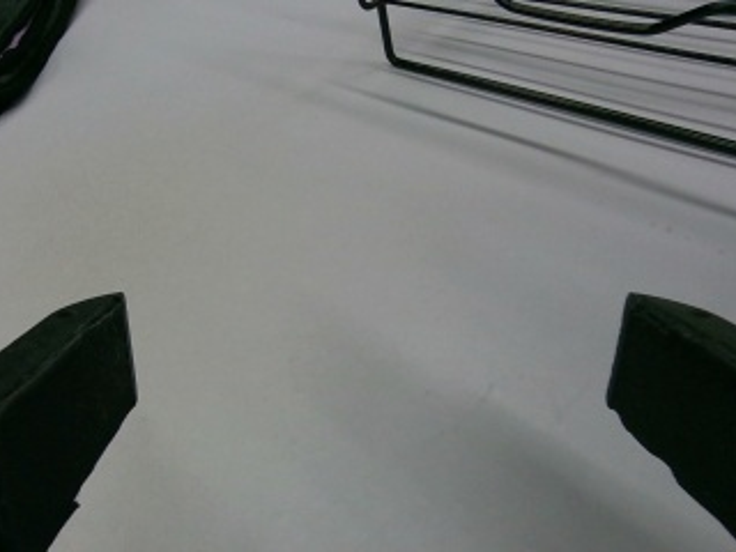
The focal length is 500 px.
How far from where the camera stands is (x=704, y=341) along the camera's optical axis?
0.248 feet

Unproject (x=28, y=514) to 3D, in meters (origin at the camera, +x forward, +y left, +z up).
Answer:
(0.060, 0.043, -0.030)

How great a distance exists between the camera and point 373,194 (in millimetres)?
200

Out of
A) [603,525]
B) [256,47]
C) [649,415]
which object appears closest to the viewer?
[649,415]

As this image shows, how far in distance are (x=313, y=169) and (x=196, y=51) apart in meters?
0.159

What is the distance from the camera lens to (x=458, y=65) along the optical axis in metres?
0.245

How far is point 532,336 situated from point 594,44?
159 mm

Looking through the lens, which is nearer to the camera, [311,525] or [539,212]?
[311,525]

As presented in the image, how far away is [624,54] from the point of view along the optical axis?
0.228 meters

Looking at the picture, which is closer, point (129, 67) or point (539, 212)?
point (539, 212)

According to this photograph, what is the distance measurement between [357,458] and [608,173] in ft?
0.436

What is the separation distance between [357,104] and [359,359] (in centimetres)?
13.7

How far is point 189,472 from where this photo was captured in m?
0.140

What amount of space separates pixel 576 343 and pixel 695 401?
2.78 inches

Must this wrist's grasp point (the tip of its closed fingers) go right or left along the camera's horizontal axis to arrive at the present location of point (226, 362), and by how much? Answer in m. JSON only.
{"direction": "left", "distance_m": 0.045}

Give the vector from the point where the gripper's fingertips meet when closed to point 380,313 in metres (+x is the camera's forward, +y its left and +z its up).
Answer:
(0.051, -0.005, -0.006)

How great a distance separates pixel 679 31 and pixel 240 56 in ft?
0.731

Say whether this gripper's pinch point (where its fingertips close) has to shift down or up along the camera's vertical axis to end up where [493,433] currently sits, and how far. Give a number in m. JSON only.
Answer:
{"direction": "down", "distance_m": 0.035}

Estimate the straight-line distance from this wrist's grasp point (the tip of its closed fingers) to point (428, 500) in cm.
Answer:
5.4

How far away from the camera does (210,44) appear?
0.311 metres

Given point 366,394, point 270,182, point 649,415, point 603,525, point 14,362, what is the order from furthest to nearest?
point 270,182
point 366,394
point 603,525
point 649,415
point 14,362

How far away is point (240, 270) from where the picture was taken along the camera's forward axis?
0.186m

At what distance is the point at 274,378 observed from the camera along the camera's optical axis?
155mm

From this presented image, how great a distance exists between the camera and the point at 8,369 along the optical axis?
62mm

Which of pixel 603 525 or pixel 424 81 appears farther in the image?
pixel 424 81

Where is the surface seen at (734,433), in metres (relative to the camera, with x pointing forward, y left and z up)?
(0.072, -0.050, -0.021)

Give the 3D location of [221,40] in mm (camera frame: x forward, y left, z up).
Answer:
(311, 94, 151)
